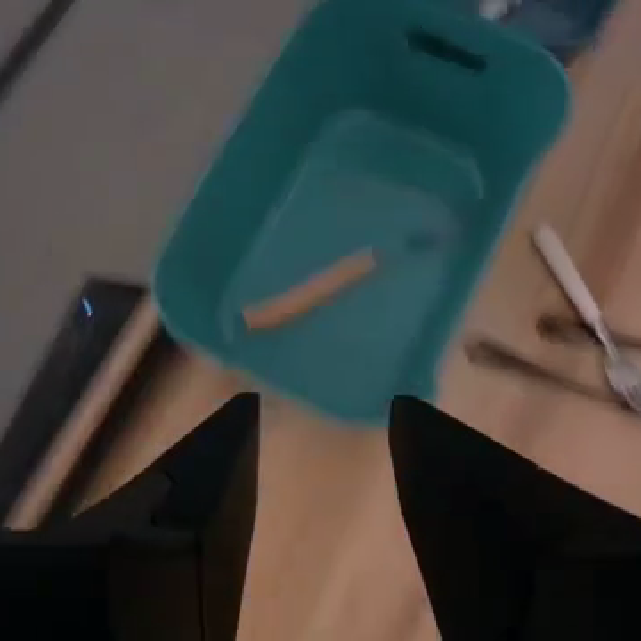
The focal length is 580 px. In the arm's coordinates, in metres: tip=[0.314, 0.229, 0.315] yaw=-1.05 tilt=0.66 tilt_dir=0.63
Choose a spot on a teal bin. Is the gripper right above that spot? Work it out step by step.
Teal bin: pixel (396, 132)
Where the gripper would land: (336, 488)
Offset right in the picture ≈ 0.058 m
Offset up in the picture ≈ 0.284 m
Picture right, in the arm's axes = (cos(yaw), sin(yaw)) = (cos(-1.05), sin(-1.05)) = (0.498, -0.867)
Picture up, in the arm's axes = (-sin(yaw), cos(yaw)) = (0.867, 0.498)
Move = offset right · picture right + offset up · picture up = 0.058 · (0.498, -0.867) + 0.284 · (0.867, 0.498) = (0.275, 0.091) m
Target = tip + move = (0.314, 0.229) + (0.275, 0.091) = (0.589, 0.320) m
Length of the move = √(0.275² + 0.091²) = 0.290 m
Lined up (within 0.02 m)? 0.290 ≥ 0.02, so no
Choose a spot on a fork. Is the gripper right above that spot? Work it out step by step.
Fork: pixel (638, 392)
Where the gripper would land: (336, 488)
Offset right in the picture ≈ 0.225 m
Offset up in the picture ≈ 0.066 m
Picture right, in the arm's axes = (cos(yaw), sin(yaw)) = (cos(-1.05), sin(-1.05)) = (0.498, -0.867)
Picture up, in the arm's axes = (-sin(yaw), cos(yaw)) = (0.867, 0.498)
Move = offset right · picture right + offset up · picture up = 0.225 · (0.498, -0.867) + 0.066 · (0.867, 0.498) = (0.169, -0.162) m
Target = tip + move = (0.314, 0.229) + (0.169, -0.162) = (0.483, 0.067) m
Length of the move = √(0.169² + (-0.162)²) = 0.234 m
Lined up (within 0.02 m)? 0.234 ≥ 0.02, so no
